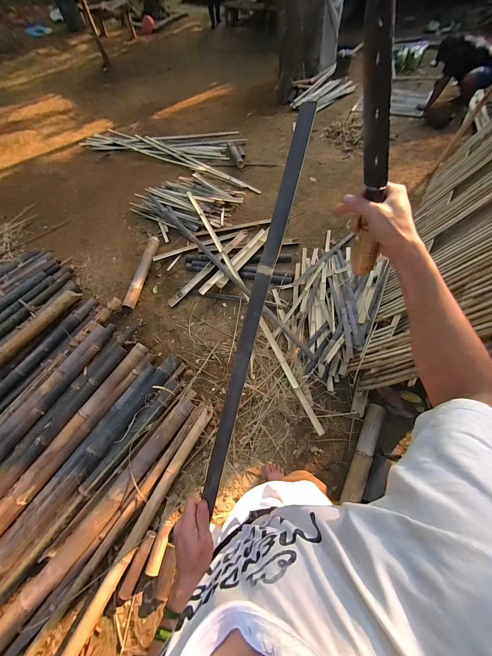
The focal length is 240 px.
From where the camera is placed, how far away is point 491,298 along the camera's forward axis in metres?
0.907

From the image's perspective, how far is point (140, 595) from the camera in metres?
1.143

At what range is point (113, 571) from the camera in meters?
1.157

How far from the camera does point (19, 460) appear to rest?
4.552 ft

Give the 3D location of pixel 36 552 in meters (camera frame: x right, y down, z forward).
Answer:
(-1.020, 1.093, 1.192)

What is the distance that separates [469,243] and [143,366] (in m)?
2.063

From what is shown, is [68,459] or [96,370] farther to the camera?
[96,370]

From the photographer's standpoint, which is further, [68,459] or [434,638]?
[68,459]

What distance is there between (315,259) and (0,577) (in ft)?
8.552

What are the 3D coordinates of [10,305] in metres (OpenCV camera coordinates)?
(-1.865, -0.178, 1.936)

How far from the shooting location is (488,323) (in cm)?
84.0

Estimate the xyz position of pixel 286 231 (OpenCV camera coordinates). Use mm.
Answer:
(399, -937, 2383)

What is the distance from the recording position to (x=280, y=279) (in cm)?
197.7

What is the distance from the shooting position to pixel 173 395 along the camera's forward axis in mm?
1498

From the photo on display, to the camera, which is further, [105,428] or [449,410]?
[105,428]

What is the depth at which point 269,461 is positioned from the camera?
137.4 cm

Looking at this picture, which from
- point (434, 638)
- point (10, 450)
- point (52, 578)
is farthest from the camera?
point (10, 450)

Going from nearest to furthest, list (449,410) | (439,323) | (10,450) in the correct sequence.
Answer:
1. (449,410)
2. (439,323)
3. (10,450)

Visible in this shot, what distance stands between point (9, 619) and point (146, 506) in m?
0.676

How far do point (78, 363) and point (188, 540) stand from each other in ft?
5.323

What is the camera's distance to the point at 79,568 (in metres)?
1.169

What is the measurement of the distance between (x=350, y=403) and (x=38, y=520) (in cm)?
177.4

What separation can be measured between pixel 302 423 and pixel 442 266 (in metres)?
1.218
